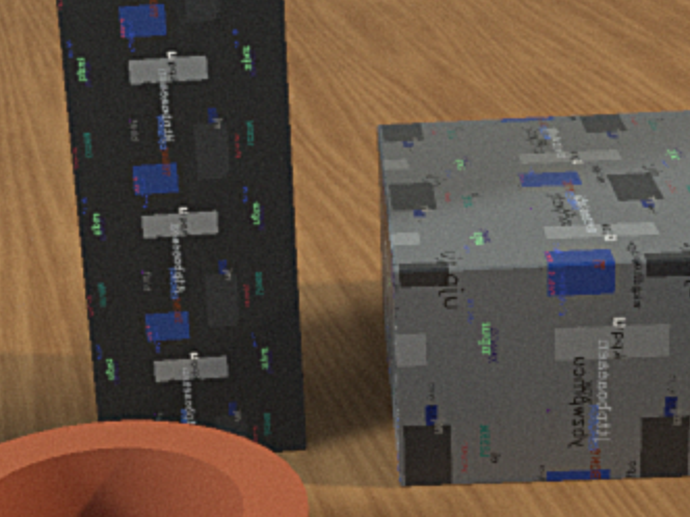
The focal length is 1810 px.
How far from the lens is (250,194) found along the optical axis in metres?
0.58

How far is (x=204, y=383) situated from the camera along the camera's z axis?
0.60 meters

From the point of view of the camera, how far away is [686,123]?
0.68 m

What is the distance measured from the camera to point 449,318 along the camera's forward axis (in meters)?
0.56

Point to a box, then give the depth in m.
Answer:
(181, 127), 0.566 m

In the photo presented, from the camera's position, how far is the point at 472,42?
1099 mm
